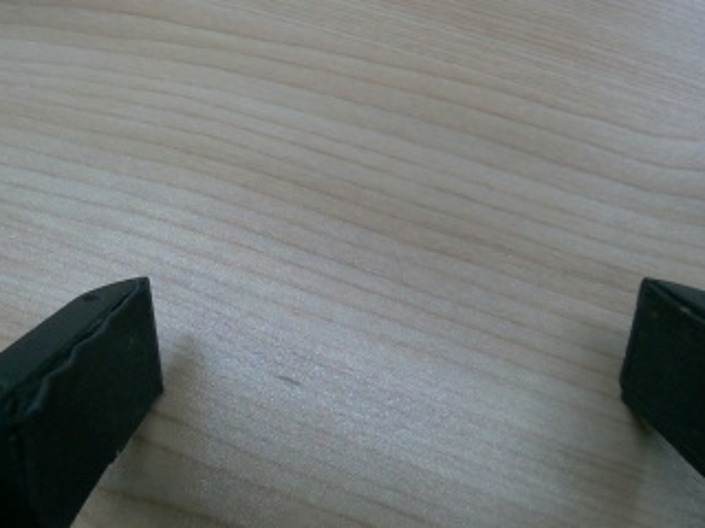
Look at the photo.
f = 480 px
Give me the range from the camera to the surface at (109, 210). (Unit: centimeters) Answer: 11.3 centimeters
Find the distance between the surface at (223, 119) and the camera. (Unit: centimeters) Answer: 12.5 centimeters
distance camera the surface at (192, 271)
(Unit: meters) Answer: 0.105 meters
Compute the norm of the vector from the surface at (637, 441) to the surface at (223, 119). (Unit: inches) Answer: 4.7 inches
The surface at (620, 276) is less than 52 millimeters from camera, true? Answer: nope
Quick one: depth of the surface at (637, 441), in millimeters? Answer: 90 millimeters
